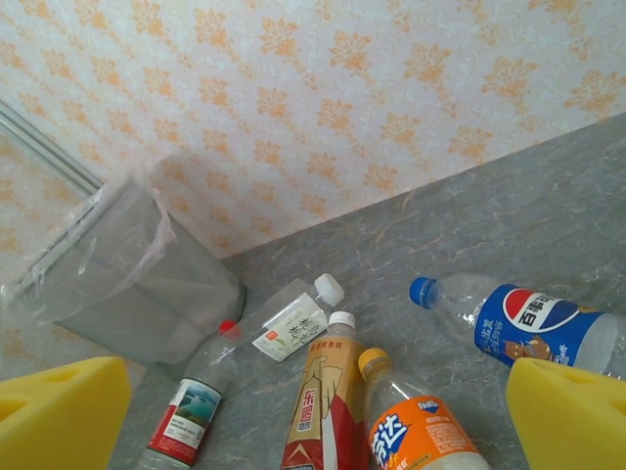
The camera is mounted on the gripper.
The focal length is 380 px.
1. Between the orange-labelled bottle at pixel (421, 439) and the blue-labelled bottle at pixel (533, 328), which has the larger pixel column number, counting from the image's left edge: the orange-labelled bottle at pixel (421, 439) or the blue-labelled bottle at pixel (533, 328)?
the blue-labelled bottle
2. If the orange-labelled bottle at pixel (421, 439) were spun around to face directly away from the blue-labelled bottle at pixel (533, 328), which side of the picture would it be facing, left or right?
left
